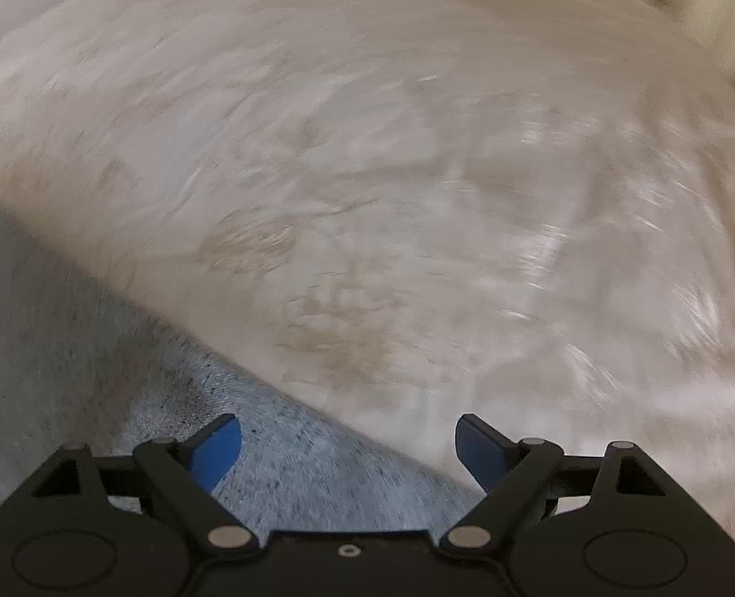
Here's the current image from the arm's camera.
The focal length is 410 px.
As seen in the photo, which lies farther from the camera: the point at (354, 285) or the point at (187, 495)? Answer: The point at (354, 285)
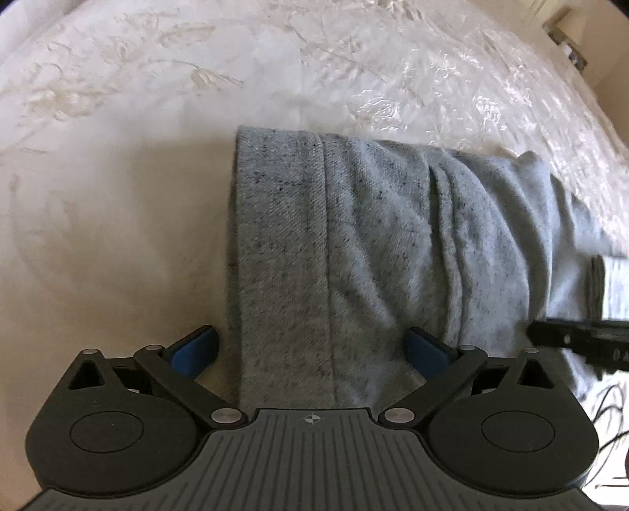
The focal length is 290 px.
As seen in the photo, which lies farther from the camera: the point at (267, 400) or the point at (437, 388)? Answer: The point at (267, 400)
